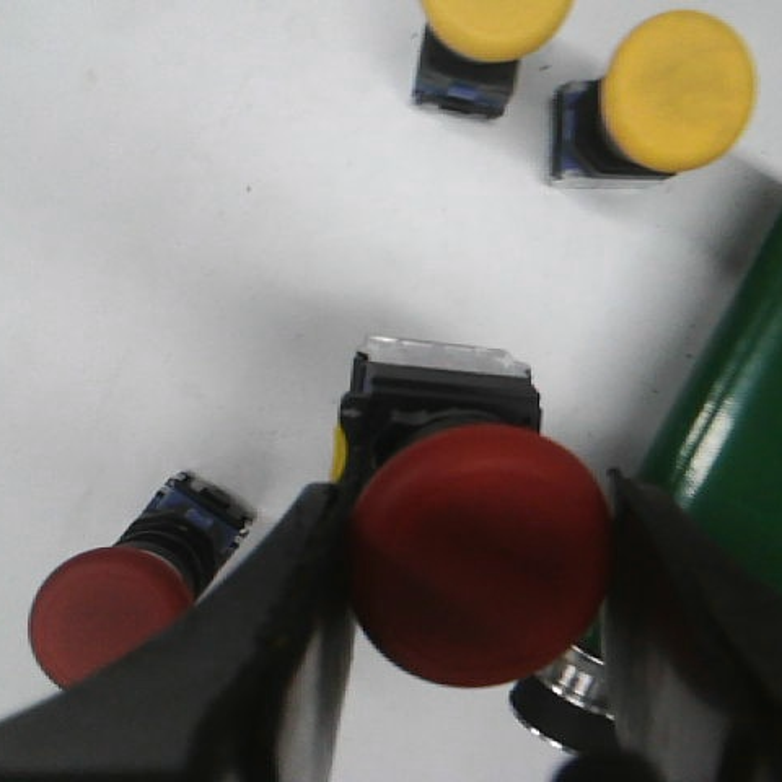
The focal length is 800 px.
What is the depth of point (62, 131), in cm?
25.0
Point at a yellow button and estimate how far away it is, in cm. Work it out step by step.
Pixel: (678, 88)
Edge pixels: (611, 62), (747, 121)
Apparent size = sqrt((747 - 611)^2 + (121 - 62)^2) = 148 px
Actual size ≈ 3.6 cm
Distance from the camera = focal length * actual size / apparent size = 800 * 3.6 / 148 = 19.5 cm
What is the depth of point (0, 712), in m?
0.266
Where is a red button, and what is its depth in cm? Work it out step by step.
Pixel: (483, 528)
Edge pixels: (480, 426), (480, 685)
Apparent size = 685 - 426 = 259 px
Actual size ≈ 3.5 cm
Distance from the camera = focal length * actual size / apparent size = 800 * 3.5 / 259 = 10.8 cm
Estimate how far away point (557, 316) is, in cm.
27.1
